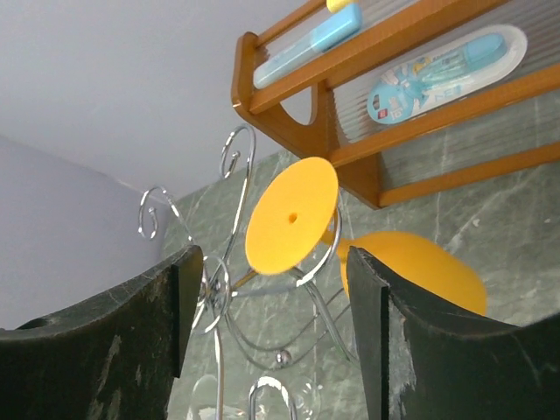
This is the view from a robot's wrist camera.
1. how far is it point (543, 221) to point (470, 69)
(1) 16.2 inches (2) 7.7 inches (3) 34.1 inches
2
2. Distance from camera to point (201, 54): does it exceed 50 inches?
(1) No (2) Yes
1
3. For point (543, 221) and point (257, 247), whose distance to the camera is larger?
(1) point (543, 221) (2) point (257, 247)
1
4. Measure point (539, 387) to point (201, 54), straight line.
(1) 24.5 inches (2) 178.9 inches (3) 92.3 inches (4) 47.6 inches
1
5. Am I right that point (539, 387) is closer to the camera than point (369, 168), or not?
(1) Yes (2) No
1
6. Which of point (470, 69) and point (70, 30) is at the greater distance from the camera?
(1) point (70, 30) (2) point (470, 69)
1
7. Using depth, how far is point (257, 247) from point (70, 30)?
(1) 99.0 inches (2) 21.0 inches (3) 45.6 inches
2
